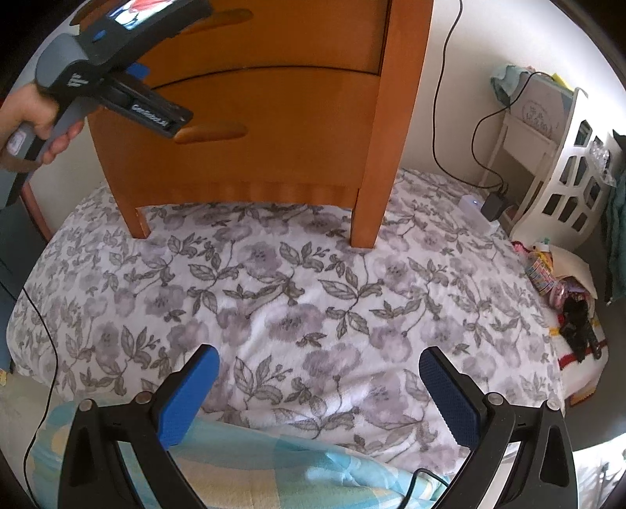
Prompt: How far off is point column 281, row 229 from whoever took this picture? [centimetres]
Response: 41 centimetres.

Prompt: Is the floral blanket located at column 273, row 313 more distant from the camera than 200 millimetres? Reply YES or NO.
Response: YES.

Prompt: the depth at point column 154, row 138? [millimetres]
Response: 225 millimetres.

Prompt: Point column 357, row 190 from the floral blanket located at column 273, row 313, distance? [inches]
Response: 8 inches.

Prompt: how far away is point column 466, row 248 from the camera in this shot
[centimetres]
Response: 42 centimetres.

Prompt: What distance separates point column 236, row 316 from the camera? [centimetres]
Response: 30 centimetres.

